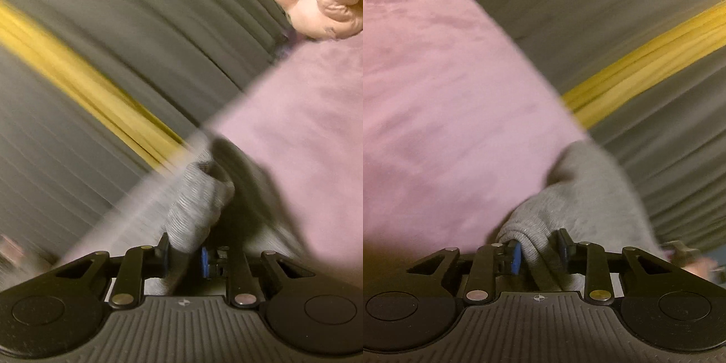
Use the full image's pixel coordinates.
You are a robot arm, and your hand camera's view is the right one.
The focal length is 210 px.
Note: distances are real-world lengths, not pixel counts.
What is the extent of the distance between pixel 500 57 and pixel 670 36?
38.28 inches

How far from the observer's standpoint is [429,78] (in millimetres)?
181

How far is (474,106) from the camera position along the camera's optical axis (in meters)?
0.219

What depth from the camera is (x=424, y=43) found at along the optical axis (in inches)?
7.60

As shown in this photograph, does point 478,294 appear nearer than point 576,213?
Yes

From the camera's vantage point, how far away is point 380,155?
114mm

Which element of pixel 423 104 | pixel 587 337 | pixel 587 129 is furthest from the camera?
pixel 587 129

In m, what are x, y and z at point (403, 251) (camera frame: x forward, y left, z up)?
(0.103, 0.088, -0.044)

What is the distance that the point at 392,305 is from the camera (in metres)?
0.043

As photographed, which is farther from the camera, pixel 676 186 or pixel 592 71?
pixel 676 186

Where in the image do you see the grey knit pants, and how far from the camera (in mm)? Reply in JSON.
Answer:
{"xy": [582, 195], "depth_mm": 198}

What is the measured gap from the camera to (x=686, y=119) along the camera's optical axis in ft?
3.010

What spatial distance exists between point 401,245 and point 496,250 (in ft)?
0.217

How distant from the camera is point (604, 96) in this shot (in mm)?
1005

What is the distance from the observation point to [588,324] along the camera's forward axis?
1.87 inches

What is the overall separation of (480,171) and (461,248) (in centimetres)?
7.6

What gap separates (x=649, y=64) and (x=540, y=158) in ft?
3.183

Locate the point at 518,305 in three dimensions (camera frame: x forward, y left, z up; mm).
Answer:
(56, 8, -39)
